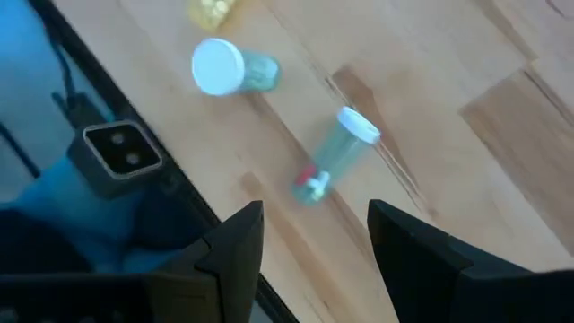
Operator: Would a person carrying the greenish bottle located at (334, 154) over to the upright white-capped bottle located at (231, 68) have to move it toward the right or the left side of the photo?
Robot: left
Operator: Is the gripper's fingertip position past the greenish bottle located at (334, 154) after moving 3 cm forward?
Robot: no
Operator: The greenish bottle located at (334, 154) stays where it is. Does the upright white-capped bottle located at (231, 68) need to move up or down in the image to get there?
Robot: down
